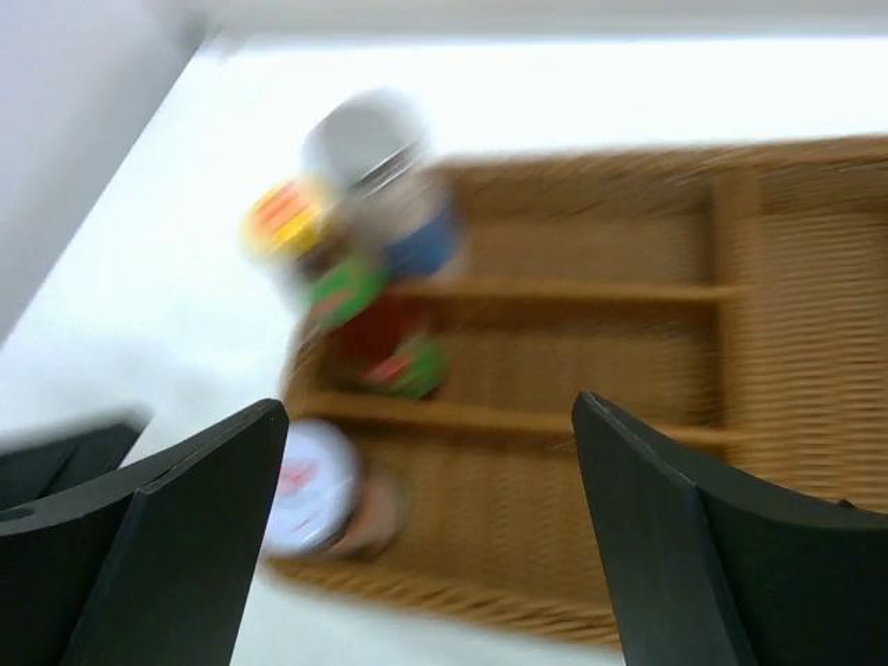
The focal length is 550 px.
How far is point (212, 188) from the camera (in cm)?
54.0
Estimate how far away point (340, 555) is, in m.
0.29
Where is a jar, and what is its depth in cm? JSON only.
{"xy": [294, 232], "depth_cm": 22.2}
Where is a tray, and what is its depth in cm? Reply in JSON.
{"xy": [716, 339], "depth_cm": 34.5}
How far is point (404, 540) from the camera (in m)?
0.34
